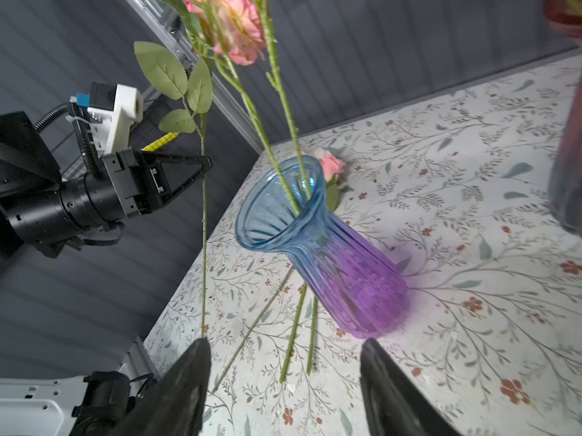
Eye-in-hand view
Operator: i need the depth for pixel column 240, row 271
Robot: 58 cm
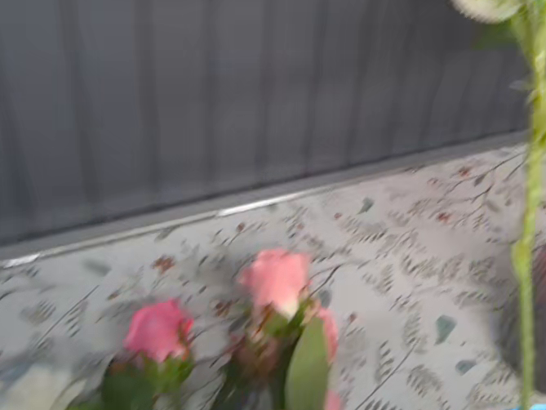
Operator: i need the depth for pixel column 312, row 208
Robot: 64 cm
